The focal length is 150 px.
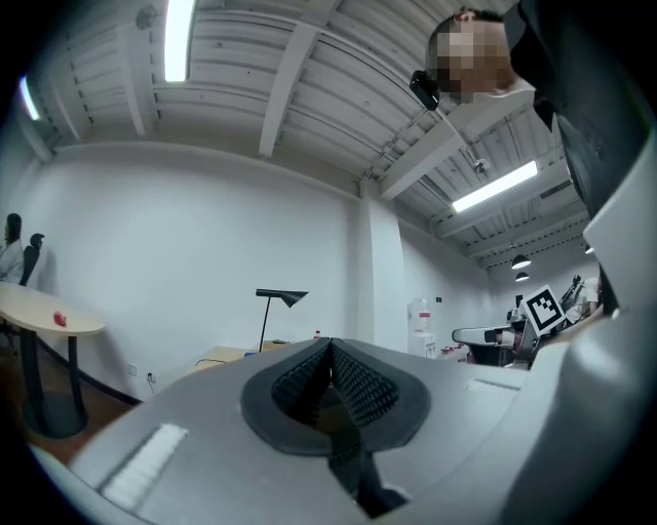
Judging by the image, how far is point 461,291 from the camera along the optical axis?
3.088 metres

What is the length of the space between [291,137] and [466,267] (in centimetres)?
522.9

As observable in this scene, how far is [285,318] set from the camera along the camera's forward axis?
1.339 meters

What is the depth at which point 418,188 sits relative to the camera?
7.353ft

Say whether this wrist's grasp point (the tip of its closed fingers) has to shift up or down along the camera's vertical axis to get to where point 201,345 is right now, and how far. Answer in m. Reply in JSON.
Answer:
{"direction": "down", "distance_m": 0.649}

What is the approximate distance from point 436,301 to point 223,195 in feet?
11.857

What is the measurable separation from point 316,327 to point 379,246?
1.144 meters

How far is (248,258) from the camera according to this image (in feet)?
4.361

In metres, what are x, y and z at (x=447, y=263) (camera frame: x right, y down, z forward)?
(2.703, 0.062, 2.983)

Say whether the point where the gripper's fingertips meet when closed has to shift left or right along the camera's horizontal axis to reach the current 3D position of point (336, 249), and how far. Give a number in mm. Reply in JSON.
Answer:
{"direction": "right", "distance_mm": 86}

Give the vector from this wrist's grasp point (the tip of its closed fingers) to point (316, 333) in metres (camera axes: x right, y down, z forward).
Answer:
(-0.095, 0.508, 0.991)

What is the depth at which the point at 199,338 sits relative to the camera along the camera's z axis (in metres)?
0.967

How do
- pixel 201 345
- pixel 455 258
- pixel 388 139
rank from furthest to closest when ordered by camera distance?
pixel 455 258 → pixel 388 139 → pixel 201 345

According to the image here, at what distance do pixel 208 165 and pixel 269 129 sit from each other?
0.803 meters

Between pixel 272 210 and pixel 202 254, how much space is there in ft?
2.677

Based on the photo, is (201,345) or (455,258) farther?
(455,258)

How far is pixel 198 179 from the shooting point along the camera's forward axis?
124.4 centimetres

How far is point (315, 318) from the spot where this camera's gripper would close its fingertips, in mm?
1456

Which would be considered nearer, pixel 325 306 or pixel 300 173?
pixel 325 306

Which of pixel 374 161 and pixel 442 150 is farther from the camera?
pixel 374 161

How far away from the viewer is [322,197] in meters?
1.897

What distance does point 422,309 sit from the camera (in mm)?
1859

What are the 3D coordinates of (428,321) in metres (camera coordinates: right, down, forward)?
(1.379, 0.843, 1.808)

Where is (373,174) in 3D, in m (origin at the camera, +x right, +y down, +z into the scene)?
(0.690, -1.315, 2.126)

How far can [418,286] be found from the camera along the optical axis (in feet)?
7.514

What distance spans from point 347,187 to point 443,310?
2905 mm

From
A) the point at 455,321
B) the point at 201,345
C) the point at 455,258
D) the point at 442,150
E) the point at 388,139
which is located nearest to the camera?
the point at 201,345
